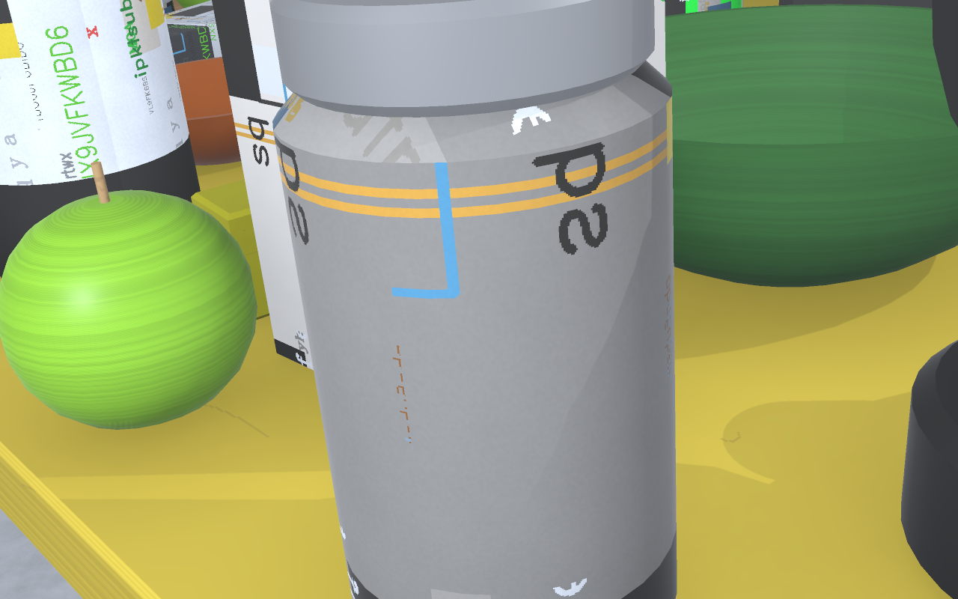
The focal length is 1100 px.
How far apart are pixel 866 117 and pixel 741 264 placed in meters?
0.13

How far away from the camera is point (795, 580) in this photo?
0.22m

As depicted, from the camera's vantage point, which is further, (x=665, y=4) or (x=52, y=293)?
(x=665, y=4)

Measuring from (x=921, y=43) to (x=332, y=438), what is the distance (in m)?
0.30

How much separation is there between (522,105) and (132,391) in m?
0.15

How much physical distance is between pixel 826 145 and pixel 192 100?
37.7 centimetres

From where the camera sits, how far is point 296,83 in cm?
15.8

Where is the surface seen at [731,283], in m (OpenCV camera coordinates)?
(0.079, -0.005, 0.342)

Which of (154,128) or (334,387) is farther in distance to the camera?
(154,128)

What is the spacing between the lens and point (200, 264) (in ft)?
0.89

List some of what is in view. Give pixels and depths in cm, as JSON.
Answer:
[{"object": "bowl", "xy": [806, 100], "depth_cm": 41.8}]

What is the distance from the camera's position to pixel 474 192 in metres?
0.15

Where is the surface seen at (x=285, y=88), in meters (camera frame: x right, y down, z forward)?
(-0.048, -0.052, 0.271)

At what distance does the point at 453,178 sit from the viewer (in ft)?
0.48

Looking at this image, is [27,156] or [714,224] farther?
[27,156]

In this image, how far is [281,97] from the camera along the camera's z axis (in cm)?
27.4

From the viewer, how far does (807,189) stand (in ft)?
0.90

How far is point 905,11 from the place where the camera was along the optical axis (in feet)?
1.31
